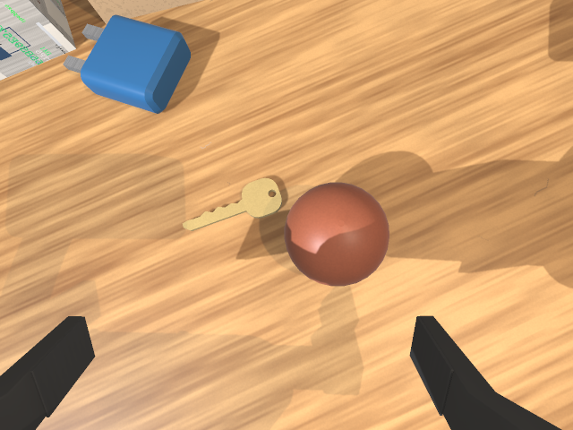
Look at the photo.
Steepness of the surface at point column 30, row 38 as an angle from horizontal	90°
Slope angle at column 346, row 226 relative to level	7°
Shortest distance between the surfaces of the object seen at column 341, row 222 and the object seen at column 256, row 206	1.4 cm
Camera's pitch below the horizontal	76°
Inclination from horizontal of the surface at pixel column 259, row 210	0°
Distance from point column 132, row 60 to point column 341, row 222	13.8 cm
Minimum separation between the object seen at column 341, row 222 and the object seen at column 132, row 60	9.4 cm
